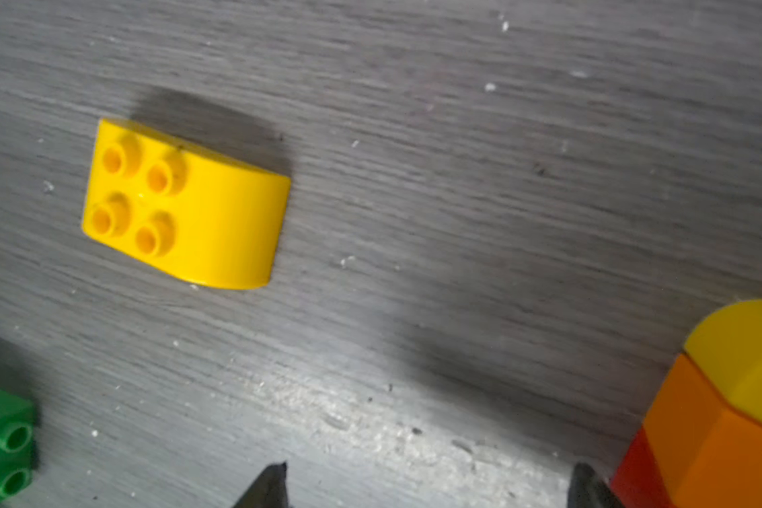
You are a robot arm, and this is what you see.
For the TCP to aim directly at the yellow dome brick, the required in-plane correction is 6.8 cm to the left and 3.9 cm up.
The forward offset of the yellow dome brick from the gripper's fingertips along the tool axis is 4.7 cm.
